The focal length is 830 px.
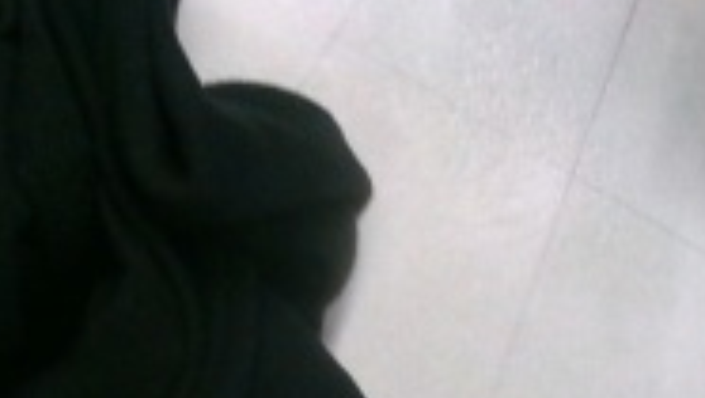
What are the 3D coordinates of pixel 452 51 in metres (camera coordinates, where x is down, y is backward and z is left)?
(-0.051, -0.299, -0.034)

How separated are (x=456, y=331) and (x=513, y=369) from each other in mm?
19

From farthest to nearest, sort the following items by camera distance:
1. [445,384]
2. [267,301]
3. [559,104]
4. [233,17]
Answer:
1. [559,104]
2. [233,17]
3. [445,384]
4. [267,301]

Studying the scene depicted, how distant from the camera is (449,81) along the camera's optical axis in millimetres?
290

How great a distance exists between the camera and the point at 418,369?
22.3 centimetres

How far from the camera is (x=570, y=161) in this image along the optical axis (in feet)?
0.947

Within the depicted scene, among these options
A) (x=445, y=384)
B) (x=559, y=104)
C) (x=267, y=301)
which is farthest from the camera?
(x=559, y=104)

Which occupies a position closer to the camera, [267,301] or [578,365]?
[267,301]

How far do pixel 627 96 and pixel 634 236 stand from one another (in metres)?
0.063

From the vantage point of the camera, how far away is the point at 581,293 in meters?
0.258

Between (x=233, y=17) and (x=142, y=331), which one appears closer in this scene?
(x=142, y=331)

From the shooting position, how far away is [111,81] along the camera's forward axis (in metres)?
0.161

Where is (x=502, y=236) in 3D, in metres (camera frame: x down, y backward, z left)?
(0.012, -0.260, -0.046)

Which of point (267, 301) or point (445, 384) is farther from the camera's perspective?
point (445, 384)

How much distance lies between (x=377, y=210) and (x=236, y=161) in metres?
0.093

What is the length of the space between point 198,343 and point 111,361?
0.017 meters

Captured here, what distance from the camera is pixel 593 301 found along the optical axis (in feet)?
0.847

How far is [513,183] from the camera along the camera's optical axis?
274mm

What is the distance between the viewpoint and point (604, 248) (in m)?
0.272

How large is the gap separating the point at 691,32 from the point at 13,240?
0.292 metres

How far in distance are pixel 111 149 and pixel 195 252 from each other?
2.6 centimetres

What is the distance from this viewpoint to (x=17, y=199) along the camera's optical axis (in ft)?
0.492

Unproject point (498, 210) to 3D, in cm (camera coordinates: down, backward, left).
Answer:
(0.4, -26.5, -4.5)
